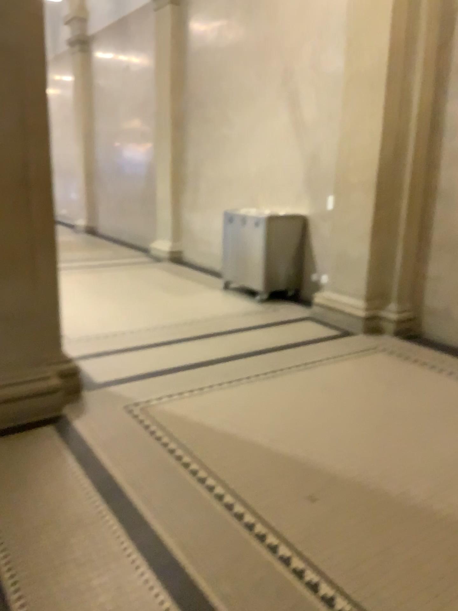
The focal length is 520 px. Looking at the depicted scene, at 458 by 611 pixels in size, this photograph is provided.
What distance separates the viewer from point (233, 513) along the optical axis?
2264mm

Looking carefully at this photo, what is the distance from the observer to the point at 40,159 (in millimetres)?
3115

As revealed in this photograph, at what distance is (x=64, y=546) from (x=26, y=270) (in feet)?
5.37

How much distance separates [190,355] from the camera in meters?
4.18

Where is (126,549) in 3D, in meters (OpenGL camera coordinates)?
(-0.40, -0.99, -2.04)

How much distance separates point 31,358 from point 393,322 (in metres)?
3.17

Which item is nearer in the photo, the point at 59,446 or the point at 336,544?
the point at 336,544

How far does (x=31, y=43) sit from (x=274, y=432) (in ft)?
8.66

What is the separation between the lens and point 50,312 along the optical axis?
3.19 metres

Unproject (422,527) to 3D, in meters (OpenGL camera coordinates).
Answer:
(0.82, -0.97, -2.19)

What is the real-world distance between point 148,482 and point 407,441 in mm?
1447

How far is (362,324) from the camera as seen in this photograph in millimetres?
4875

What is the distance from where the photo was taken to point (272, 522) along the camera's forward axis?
220 centimetres

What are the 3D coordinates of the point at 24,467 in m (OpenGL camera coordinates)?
(-1.03, -0.85, -2.60)

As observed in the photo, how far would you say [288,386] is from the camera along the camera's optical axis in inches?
142

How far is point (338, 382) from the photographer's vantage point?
3.71 metres

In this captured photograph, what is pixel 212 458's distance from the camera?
2.69 metres

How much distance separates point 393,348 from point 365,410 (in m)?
1.30

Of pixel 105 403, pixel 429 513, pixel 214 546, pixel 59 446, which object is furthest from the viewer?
pixel 105 403

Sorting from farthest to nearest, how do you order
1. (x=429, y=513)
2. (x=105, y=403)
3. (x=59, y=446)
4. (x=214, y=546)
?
(x=105, y=403) → (x=59, y=446) → (x=429, y=513) → (x=214, y=546)

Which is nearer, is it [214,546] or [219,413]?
[214,546]

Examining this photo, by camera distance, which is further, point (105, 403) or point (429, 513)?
point (105, 403)

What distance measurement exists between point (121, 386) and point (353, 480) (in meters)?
1.73
